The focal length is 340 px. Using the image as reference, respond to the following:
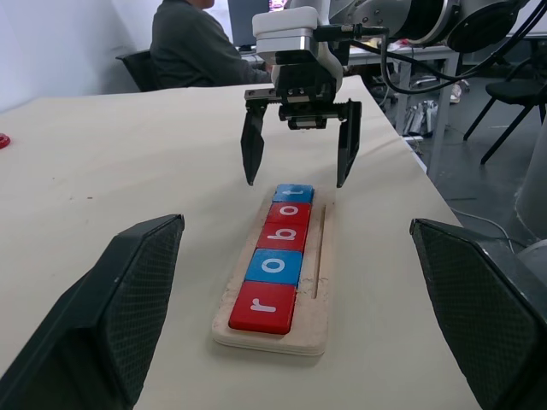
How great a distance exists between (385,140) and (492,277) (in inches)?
13.72

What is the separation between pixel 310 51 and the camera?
0.23m

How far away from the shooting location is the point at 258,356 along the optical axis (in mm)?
157

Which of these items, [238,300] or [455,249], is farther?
[238,300]

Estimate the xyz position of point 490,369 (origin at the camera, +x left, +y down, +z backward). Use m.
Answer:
(-0.043, 0.033, -0.066)

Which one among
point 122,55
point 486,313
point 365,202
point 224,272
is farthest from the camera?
point 122,55

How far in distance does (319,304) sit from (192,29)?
41.11 inches

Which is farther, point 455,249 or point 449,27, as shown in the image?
point 449,27

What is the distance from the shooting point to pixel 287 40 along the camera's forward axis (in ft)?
0.72

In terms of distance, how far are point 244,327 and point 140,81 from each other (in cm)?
105.6

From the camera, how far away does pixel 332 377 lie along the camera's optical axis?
0.14 metres

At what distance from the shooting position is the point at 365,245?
22.4 centimetres

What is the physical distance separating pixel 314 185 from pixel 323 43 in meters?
0.11

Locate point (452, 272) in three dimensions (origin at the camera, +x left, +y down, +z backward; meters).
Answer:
(-0.043, 0.016, -0.079)

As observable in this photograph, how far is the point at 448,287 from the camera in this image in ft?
0.27

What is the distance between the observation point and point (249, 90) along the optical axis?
282mm

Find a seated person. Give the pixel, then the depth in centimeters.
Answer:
(192, 43), 100.5 centimeters

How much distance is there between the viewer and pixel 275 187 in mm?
296
